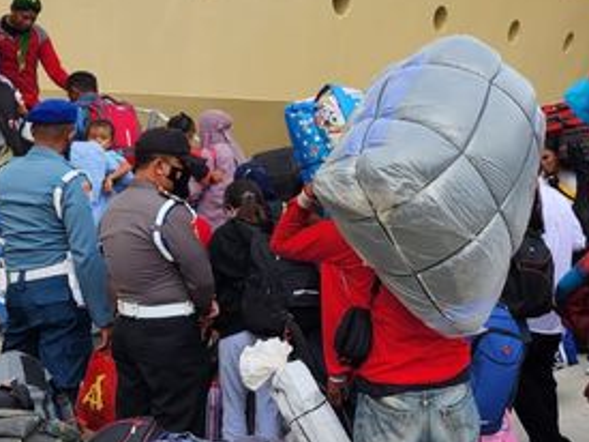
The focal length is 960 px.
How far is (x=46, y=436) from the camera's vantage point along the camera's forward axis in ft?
9.38

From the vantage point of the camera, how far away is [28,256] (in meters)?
4.23

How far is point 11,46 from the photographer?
5.99 meters

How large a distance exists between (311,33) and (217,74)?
44.2 inches

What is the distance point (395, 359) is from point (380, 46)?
25.3 feet

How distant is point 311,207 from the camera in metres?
2.93

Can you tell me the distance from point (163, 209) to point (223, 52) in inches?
212

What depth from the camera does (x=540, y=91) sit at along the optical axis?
12205mm

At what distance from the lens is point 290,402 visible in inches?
123

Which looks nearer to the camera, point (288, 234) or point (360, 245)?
point (360, 245)

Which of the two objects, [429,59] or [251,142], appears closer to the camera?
[429,59]

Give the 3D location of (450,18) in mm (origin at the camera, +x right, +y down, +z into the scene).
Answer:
(1802, -2323, 10872)

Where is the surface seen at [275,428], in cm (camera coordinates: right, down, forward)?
(-7, 88, 410)

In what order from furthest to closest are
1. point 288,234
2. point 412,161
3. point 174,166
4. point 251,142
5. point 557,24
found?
point 557,24, point 251,142, point 174,166, point 288,234, point 412,161

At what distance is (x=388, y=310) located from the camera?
2800 millimetres

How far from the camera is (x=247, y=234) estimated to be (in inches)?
155

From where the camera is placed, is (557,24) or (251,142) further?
(557,24)

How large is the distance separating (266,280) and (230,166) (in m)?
2.02

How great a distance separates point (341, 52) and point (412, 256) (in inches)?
298

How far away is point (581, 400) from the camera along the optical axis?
583 centimetres

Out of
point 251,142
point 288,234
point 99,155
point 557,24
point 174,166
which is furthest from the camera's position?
point 557,24

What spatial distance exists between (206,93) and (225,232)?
16.6ft

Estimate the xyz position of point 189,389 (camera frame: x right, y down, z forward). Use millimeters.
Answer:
(-401, 662, 3843)
